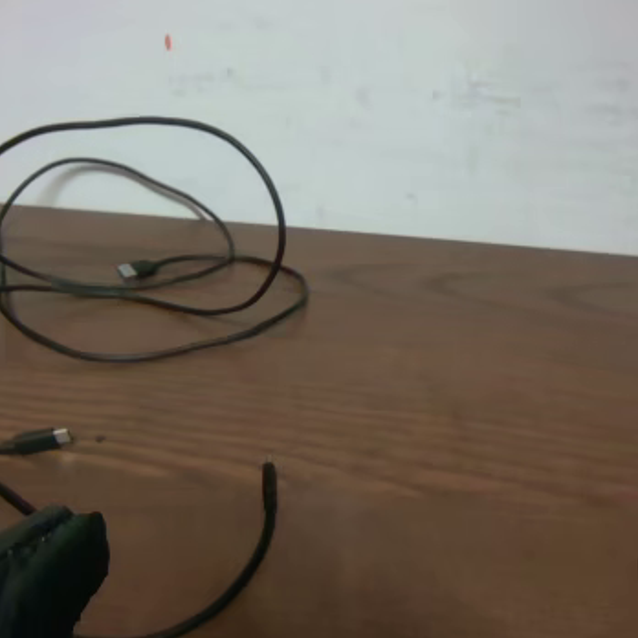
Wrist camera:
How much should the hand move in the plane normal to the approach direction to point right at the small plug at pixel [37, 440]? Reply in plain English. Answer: Shift 186 millimetres to the left and 124 millimetres down.
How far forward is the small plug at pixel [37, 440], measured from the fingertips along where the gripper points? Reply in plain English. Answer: Roughly 193 millimetres ahead of the tips.
